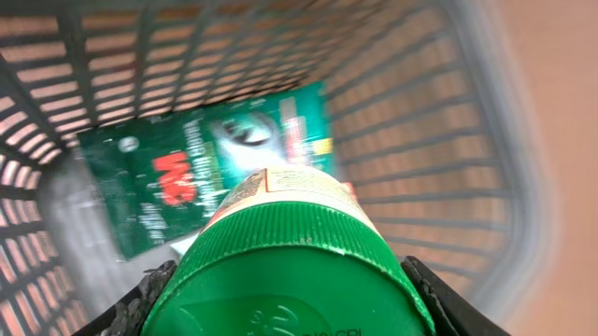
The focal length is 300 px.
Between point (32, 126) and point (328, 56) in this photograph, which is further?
point (328, 56)

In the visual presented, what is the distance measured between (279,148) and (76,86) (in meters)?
0.232

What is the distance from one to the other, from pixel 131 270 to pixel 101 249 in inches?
1.43

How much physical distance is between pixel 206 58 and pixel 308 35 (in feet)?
0.308

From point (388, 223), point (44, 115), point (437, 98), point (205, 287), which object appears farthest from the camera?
point (388, 223)

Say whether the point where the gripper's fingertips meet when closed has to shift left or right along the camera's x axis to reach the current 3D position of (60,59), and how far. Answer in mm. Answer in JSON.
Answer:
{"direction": "left", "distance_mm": 135}

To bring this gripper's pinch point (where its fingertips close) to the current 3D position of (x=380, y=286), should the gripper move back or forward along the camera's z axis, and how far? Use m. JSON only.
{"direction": "back", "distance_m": 0.032}

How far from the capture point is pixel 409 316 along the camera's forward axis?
63mm

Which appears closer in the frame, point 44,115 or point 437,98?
point 44,115

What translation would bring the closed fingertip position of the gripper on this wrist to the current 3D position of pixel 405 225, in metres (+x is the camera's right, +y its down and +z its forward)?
(0.136, 0.039, 0.294)

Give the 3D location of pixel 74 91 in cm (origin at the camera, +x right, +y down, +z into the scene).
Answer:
(-15.6, -5.4, 20.7)

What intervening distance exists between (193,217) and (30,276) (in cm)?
15.1

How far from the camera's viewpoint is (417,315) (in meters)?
0.063

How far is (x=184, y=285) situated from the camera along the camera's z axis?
64mm

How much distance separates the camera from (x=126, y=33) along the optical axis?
175 millimetres

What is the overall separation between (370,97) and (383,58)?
0.053 meters

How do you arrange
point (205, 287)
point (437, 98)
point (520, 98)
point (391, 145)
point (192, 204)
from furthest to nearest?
point (391, 145) → point (192, 204) → point (437, 98) → point (520, 98) → point (205, 287)

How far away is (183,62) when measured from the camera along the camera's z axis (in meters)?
0.231

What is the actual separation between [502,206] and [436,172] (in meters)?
0.072

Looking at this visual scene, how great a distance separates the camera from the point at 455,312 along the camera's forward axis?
6.2 centimetres

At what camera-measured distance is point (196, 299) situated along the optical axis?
62 millimetres

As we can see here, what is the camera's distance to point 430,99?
0.316 meters

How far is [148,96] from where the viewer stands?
26.4cm

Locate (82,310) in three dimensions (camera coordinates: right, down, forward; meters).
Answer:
(-0.201, 0.131, 0.278)

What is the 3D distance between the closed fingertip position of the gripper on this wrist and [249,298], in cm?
3.6

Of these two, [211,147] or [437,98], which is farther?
[211,147]

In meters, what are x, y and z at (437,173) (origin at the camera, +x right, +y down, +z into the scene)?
(0.155, 0.005, 0.341)
